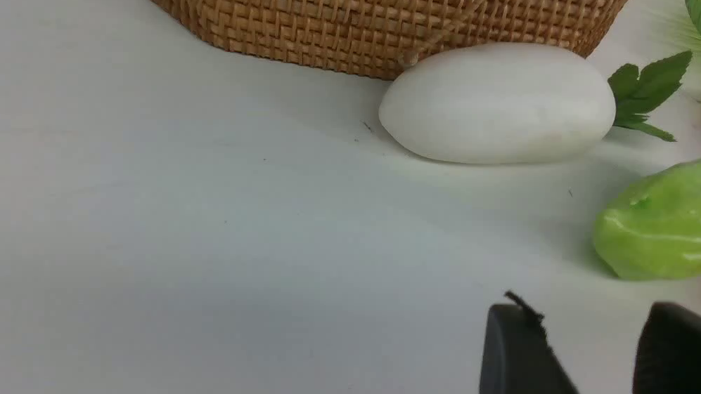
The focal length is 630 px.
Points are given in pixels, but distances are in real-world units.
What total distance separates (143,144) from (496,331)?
0.191 meters

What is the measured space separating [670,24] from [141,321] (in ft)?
1.673

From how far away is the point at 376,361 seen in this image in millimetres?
228

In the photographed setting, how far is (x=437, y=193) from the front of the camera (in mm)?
304

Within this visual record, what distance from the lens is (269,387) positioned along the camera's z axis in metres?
0.207

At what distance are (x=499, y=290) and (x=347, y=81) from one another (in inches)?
5.33

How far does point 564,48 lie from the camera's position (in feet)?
1.066

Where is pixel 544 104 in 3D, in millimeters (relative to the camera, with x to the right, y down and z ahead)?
(91, -44, 301)

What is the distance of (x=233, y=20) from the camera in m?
0.297

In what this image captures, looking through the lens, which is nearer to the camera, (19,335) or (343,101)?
(19,335)

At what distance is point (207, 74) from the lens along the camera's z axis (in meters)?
0.302

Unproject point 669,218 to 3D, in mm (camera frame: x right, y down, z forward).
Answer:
(136, 9, 275)

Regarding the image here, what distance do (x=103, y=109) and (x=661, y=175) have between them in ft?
0.804

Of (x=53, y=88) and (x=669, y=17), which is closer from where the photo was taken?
(x=53, y=88)

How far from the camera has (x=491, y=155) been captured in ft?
0.999

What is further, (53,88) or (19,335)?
(53,88)

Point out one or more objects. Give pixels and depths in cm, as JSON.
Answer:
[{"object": "bench", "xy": [97, 209], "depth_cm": 22.9}]

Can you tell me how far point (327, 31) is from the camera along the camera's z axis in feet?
1.007
